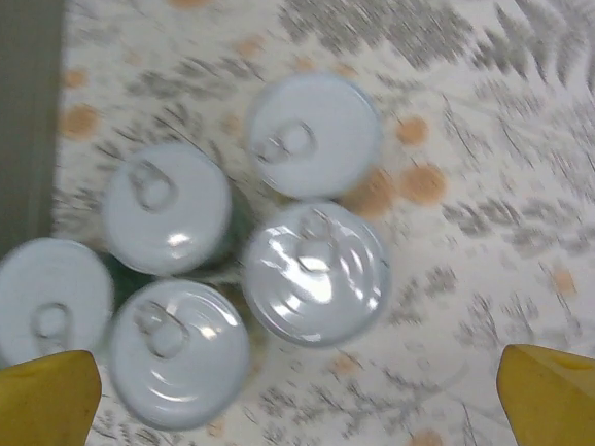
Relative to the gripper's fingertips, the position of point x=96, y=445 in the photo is lower.
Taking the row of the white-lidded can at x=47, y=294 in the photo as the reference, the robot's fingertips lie below it.
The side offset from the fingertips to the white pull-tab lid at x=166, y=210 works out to 0.070 meters left.
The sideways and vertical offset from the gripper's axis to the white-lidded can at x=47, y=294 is 0.134 meters left and 0.058 meters down.
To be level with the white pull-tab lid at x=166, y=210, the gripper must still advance 0.131 meters.
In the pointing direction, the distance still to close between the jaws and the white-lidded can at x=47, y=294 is 0.109 meters.
